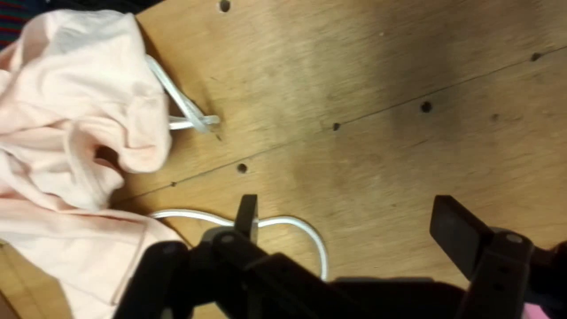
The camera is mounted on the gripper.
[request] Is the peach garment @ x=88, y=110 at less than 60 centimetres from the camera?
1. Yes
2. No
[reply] 1
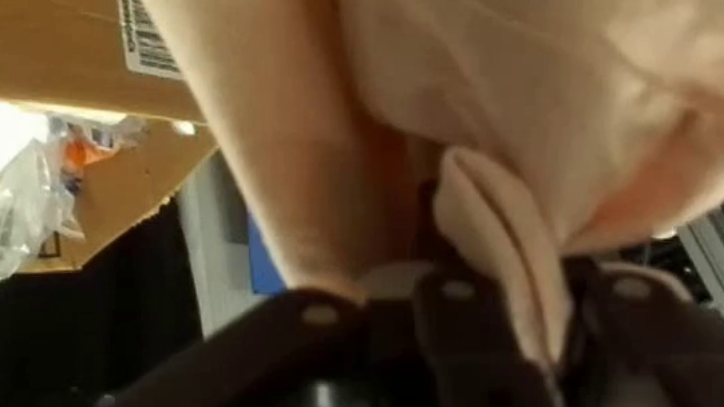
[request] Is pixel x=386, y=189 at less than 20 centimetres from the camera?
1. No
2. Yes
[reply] 2
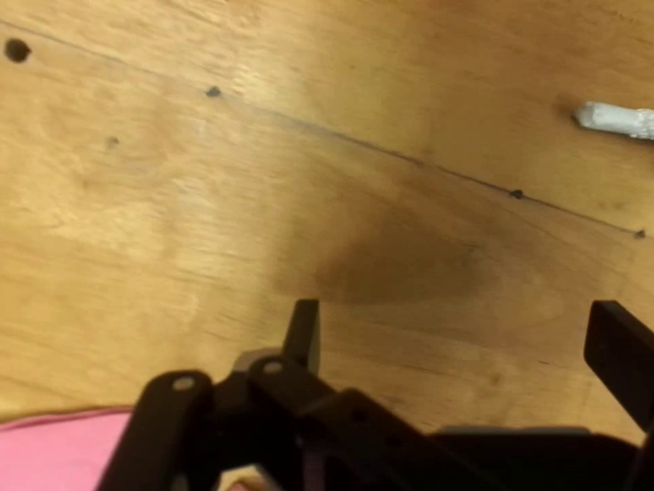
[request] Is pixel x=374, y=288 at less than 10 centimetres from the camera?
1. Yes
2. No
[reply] 2
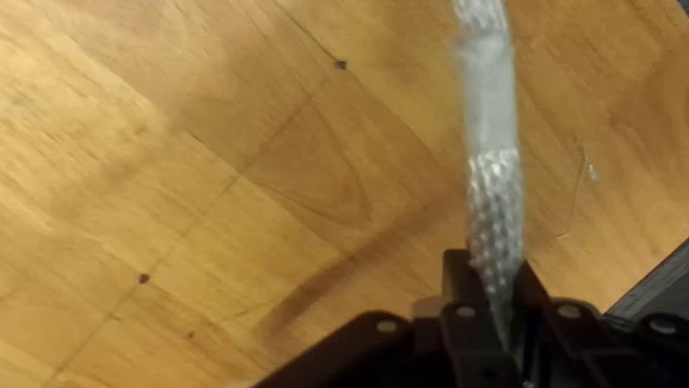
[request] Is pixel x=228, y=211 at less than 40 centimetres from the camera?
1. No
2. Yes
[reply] 2
